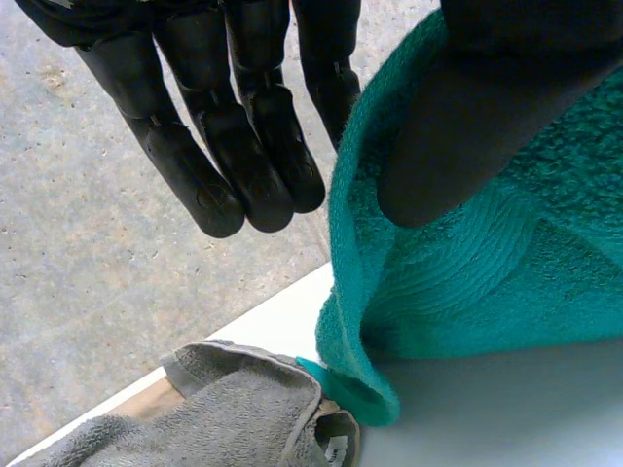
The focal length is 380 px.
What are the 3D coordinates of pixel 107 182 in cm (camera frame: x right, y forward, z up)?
(-27.7, 51.4, 7.4)

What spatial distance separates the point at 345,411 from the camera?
277 millimetres

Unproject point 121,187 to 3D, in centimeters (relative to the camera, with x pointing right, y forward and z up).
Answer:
(-26.3, 52.3, 6.8)

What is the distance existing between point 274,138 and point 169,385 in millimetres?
290

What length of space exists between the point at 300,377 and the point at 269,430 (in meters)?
0.050

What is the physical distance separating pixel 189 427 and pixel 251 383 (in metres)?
0.056

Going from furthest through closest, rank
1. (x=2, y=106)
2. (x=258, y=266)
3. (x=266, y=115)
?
(x=258, y=266), (x=2, y=106), (x=266, y=115)

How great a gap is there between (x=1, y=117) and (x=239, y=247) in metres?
0.341

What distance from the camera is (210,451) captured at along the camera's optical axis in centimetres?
26.4

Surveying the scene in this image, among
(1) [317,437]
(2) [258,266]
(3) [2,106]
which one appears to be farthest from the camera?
(2) [258,266]

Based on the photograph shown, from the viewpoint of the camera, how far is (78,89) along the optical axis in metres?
0.485

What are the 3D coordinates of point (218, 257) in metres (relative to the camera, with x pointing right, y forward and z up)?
(-0.146, 0.595, -0.032)

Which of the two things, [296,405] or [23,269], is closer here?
[296,405]

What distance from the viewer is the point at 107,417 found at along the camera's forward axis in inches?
10.46

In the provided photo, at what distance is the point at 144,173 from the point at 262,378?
354mm

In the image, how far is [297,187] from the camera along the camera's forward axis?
13.3 cm

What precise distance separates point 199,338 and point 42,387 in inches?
8.45

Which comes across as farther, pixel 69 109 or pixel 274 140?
pixel 69 109

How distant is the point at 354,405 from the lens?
27.9 centimetres

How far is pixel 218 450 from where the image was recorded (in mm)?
263

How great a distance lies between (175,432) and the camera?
0.944ft

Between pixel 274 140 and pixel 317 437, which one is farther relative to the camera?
pixel 317 437

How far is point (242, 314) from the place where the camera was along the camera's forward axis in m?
0.622
